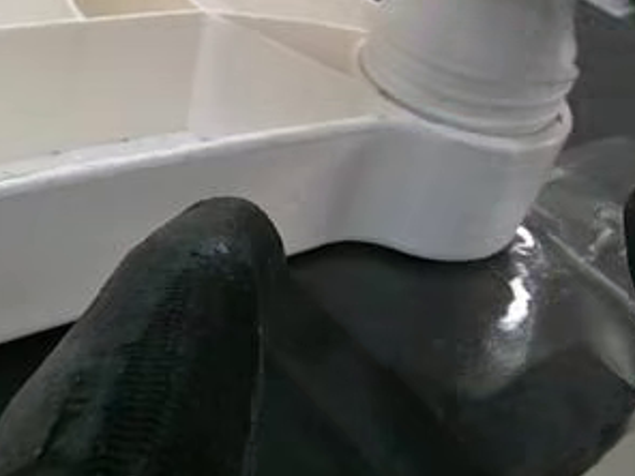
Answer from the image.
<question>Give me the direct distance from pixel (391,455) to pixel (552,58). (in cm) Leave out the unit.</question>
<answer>9.9</answer>
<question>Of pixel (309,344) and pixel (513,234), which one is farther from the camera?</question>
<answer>pixel (513,234)</answer>
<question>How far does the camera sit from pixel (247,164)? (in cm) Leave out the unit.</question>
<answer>18.3</answer>
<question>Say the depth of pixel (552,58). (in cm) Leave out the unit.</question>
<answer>20.6</answer>
